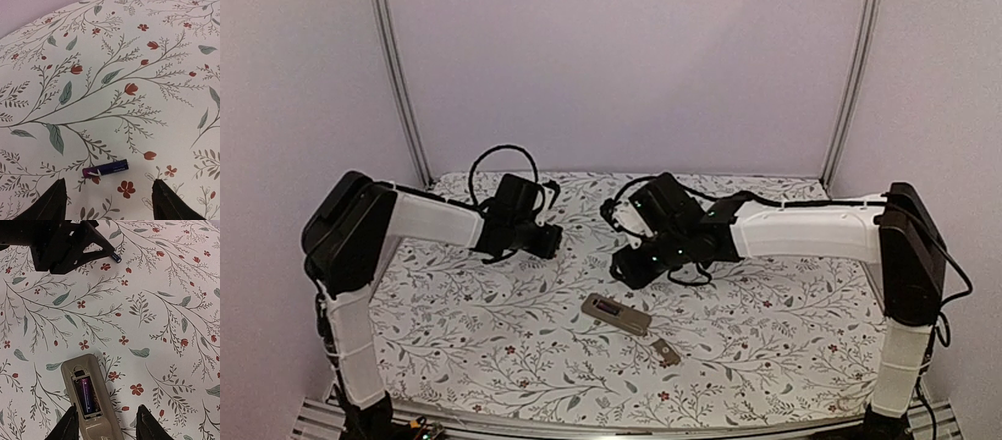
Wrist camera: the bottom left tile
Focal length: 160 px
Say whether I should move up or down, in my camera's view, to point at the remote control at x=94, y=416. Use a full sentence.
For the fingers to point right at the remote control at x=94, y=416, the wrist-cam view says move down.
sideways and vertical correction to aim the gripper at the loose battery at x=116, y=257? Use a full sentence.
Pointing the fingers straight at the loose battery at x=116, y=257 calls for a shift of 20 mm right and 93 mm up.
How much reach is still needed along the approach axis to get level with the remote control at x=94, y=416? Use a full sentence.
The remaining forward travel before the fingers are even with the remote control at x=94, y=416 is 48 mm.
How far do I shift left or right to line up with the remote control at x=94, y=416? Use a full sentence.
Compared with the fingertips, the remote control at x=94, y=416 sits off to the side by 13 mm left.
